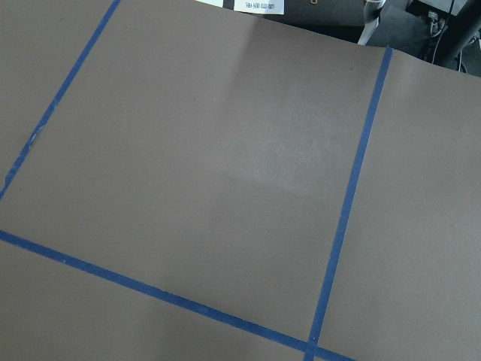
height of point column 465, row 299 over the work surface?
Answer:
0 mm
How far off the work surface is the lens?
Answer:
404 mm
